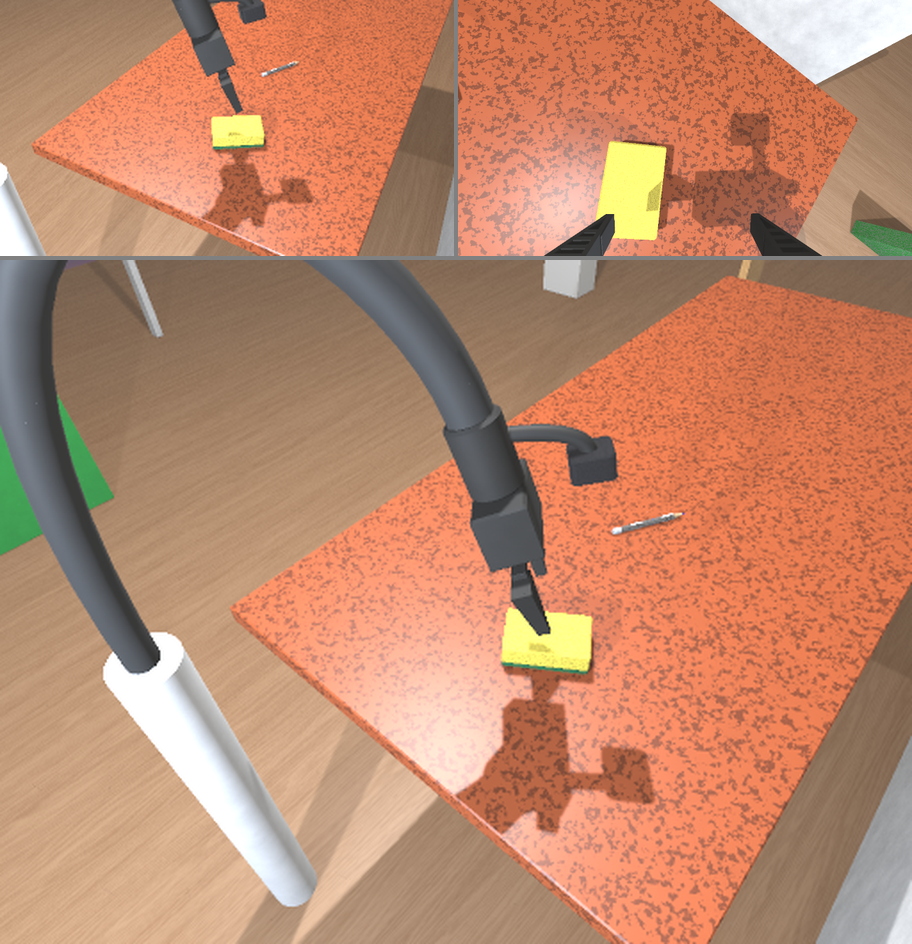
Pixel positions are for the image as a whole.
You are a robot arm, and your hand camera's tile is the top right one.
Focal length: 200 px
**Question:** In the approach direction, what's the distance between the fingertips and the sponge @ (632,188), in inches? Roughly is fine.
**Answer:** Approximately 4 inches.

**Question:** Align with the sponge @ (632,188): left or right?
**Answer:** Left.

